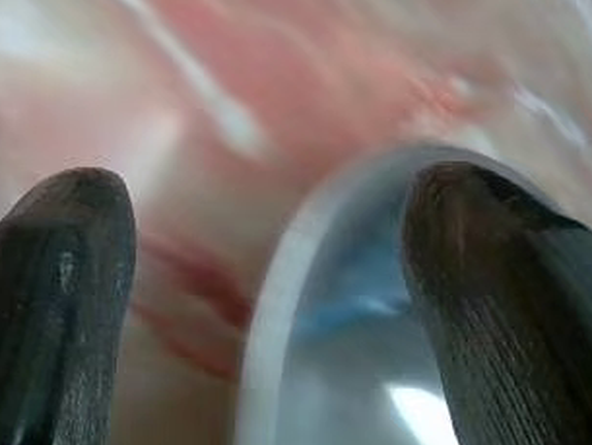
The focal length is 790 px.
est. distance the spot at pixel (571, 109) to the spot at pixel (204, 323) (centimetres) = 28.2
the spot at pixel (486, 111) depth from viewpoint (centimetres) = 32.2
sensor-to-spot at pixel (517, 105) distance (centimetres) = 34.8
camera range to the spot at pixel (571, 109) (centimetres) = 39.6
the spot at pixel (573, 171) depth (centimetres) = 36.2
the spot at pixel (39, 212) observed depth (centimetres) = 8.2
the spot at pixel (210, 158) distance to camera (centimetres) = 19.4
